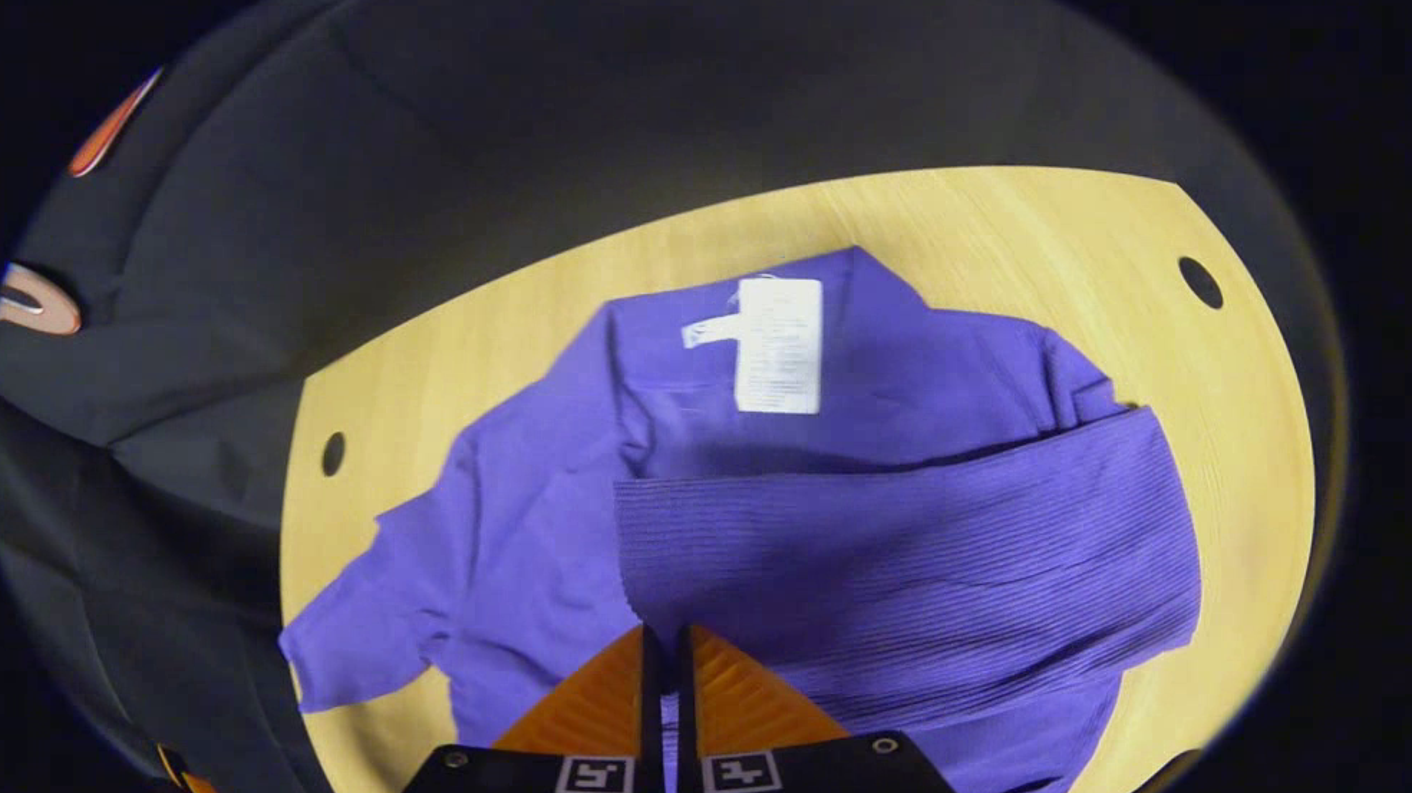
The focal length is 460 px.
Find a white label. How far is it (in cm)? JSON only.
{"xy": [777, 344], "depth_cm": 24.6}
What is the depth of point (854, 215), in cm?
25.8
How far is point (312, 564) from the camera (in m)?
0.40
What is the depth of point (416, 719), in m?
0.28
